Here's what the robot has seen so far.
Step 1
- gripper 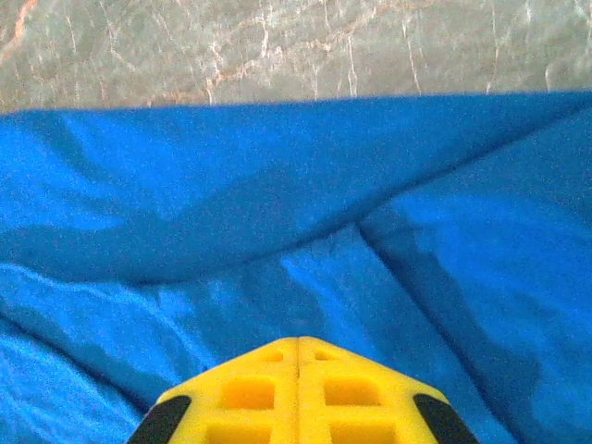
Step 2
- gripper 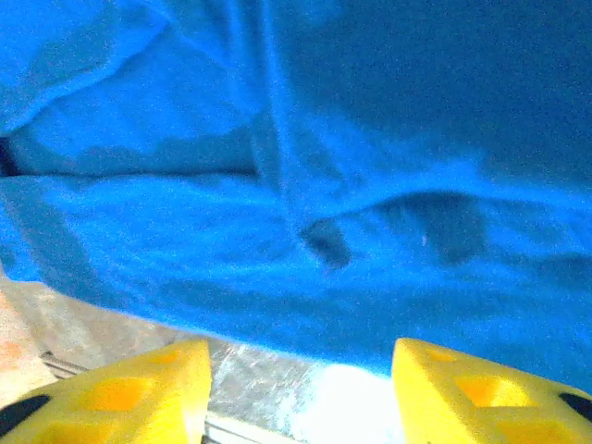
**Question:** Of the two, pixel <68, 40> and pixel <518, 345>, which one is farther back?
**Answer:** pixel <68, 40>

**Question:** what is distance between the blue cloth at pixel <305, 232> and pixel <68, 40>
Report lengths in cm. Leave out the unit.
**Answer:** 12.9

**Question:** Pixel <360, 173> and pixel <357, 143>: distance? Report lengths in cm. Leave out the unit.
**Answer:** 0.8

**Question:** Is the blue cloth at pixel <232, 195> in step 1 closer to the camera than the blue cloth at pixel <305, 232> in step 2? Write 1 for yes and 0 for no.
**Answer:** 0

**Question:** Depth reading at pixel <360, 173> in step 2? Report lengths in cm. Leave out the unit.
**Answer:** 10.3

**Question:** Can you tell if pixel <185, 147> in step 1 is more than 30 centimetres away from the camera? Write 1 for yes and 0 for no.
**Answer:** 0

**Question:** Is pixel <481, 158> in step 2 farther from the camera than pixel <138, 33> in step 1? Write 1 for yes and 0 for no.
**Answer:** 0

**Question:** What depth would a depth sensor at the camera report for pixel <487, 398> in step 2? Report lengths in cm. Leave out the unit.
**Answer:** 7.3

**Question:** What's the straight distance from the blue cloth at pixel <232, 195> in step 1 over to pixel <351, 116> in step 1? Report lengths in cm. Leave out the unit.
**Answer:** 6.3

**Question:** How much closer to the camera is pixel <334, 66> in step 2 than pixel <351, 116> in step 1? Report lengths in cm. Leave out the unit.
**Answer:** 4.4

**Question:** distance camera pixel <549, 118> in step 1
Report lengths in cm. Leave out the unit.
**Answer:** 11.6

